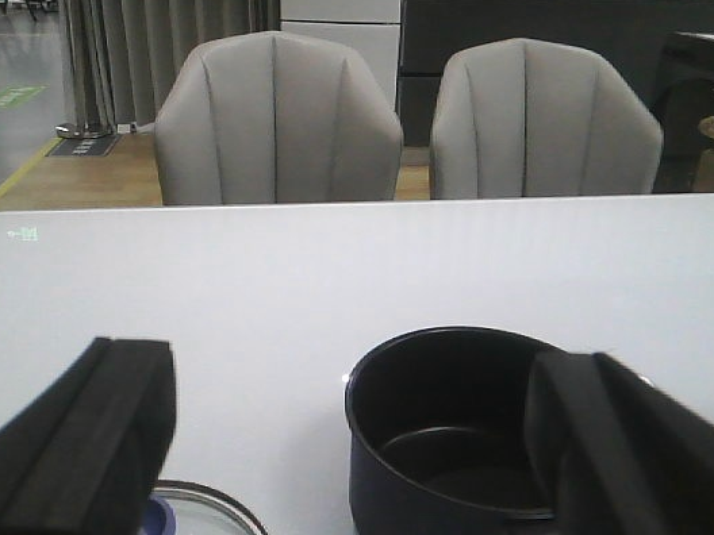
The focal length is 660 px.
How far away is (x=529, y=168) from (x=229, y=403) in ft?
3.429

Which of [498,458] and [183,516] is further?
[498,458]

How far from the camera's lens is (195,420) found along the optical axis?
20.22 inches

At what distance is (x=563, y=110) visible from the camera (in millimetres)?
1372

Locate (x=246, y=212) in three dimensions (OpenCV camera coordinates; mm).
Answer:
(-148, -74, 889)

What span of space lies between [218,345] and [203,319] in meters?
0.048

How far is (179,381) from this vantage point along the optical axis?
0.556 m

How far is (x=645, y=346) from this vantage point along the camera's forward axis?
0.626 m

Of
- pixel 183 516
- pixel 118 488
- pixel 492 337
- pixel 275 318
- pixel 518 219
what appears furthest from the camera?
pixel 518 219

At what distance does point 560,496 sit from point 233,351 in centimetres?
52.2

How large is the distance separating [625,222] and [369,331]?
1.499 ft

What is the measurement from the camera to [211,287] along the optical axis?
2.304 feet

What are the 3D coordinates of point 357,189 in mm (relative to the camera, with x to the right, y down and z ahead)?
(1, -156, 1325)

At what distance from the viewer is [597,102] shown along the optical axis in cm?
135.3

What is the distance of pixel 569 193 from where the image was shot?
4.610 feet

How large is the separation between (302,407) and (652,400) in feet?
1.501

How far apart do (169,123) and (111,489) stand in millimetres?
1201

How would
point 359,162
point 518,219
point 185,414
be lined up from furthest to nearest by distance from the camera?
point 359,162 > point 518,219 > point 185,414

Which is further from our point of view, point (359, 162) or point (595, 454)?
point (359, 162)

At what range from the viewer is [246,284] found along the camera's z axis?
0.711m

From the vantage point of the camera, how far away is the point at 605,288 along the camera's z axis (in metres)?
0.729

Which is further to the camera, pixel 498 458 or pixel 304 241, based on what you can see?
pixel 304 241

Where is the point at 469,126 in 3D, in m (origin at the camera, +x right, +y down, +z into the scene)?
(0.226, -0.283, 1.320)
